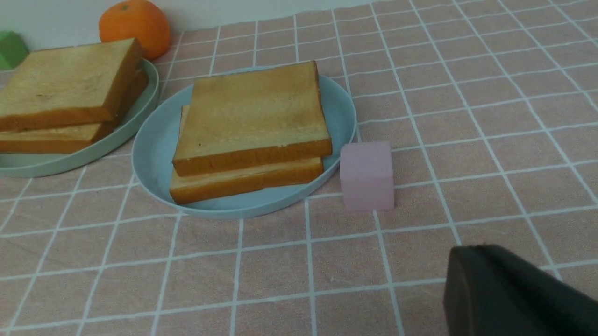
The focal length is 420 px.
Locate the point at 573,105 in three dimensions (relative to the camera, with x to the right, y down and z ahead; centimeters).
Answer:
(25.8, -6.3, 40.1)

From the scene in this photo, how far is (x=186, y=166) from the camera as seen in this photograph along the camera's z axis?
0.351 metres

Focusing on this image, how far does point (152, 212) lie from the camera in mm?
372

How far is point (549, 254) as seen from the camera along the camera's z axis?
295mm

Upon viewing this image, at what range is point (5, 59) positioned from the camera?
58.8cm

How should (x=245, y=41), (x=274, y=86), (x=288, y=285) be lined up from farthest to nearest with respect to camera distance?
(x=245, y=41)
(x=274, y=86)
(x=288, y=285)

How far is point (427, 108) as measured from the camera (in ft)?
1.385

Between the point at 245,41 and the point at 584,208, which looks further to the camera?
the point at 245,41

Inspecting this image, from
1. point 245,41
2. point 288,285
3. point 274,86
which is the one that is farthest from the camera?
point 245,41

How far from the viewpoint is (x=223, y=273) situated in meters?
0.318

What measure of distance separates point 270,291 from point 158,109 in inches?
8.98

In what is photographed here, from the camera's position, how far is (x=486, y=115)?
0.403 meters

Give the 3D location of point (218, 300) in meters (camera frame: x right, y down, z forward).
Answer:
(-0.058, 0.091, 0.302)

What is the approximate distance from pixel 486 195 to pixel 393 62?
0.699 ft

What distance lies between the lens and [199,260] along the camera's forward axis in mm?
329

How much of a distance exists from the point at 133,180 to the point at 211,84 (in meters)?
0.119

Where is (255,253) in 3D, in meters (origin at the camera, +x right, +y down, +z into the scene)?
(-0.034, 0.062, 0.327)

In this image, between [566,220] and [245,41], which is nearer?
[566,220]

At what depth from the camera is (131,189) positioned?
39.8cm

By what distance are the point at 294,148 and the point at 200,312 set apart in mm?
143

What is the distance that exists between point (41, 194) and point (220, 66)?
0.803ft

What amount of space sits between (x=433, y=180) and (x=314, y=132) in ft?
0.350
